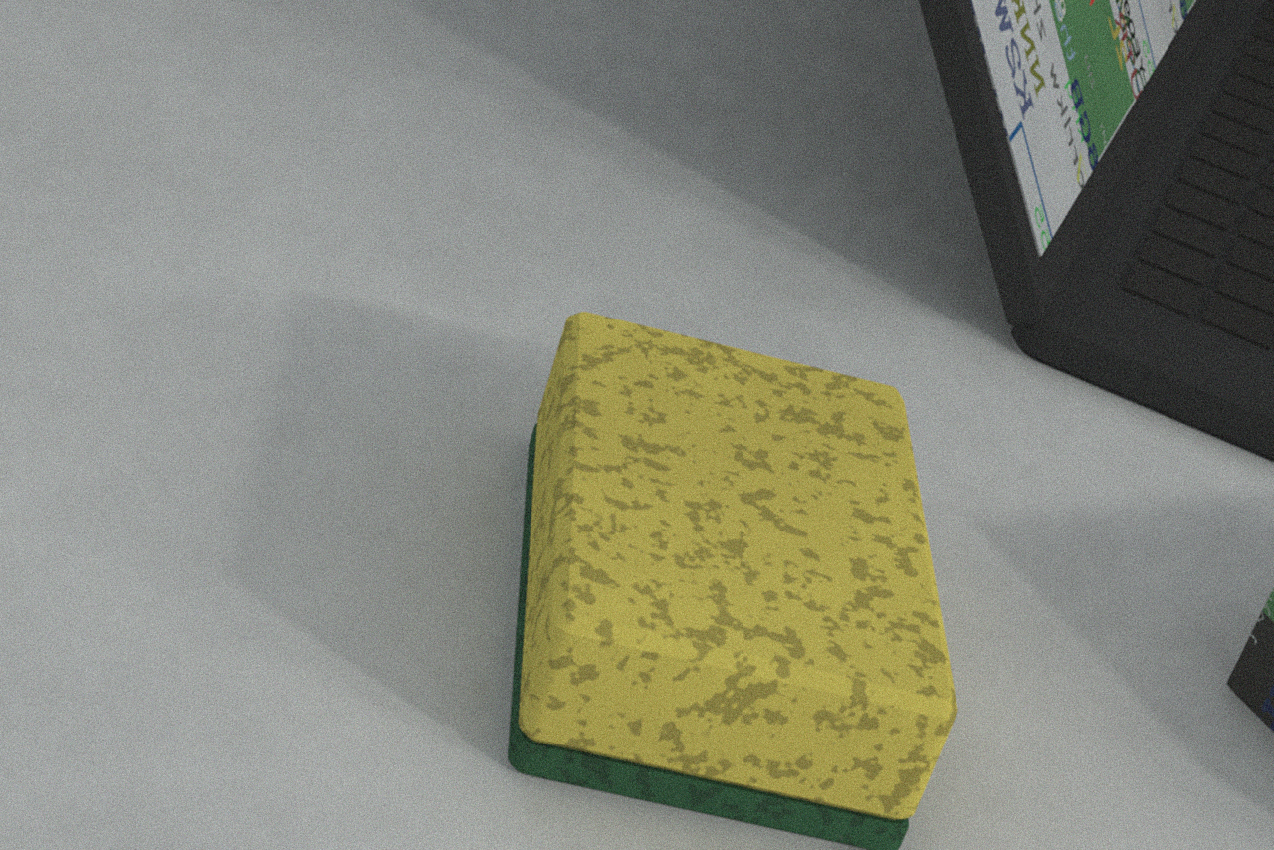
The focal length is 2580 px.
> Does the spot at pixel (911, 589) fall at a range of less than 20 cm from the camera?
No
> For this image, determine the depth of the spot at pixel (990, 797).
Approximately 42.5 cm
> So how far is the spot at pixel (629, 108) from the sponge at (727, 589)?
Approximately 24.4 cm
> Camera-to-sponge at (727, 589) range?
Approximately 40.0 cm
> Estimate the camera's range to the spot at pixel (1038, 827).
Approximately 42.2 cm
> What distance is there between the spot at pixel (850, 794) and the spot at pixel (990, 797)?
Approximately 3.8 cm
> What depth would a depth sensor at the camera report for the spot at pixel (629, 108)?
Approximately 62.1 cm
